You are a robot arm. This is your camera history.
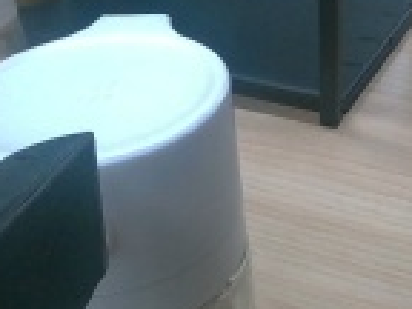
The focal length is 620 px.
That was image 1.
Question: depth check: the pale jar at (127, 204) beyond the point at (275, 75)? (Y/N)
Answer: N

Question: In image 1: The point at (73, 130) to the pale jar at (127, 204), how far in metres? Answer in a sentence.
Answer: It comes to 0.021 metres.

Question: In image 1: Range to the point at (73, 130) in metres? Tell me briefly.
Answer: Maybe 0.149 metres.

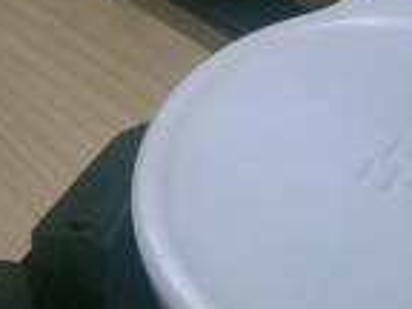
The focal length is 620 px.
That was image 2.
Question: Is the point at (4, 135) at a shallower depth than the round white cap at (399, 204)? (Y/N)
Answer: N

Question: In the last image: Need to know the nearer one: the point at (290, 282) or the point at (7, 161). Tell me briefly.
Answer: The point at (290, 282), it seems.

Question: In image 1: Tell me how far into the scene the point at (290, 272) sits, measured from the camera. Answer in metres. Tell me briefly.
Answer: 0.305 metres.

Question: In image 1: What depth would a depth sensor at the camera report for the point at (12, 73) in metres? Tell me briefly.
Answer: Looks like 0.175 metres.

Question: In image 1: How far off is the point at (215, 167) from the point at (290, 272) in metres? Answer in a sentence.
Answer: I get 0.160 metres.

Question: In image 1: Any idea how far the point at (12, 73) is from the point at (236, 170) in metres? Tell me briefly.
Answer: Best guess: 0.064 metres.

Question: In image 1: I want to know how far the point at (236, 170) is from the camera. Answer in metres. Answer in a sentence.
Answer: I'd say 0.173 metres.

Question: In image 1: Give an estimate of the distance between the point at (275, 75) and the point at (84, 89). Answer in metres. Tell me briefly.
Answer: Somewhere around 0.309 metres.

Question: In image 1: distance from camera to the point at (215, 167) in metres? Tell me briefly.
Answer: About 0.160 metres.

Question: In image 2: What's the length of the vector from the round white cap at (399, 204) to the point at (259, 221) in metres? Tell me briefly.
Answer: Close to 0.016 metres.

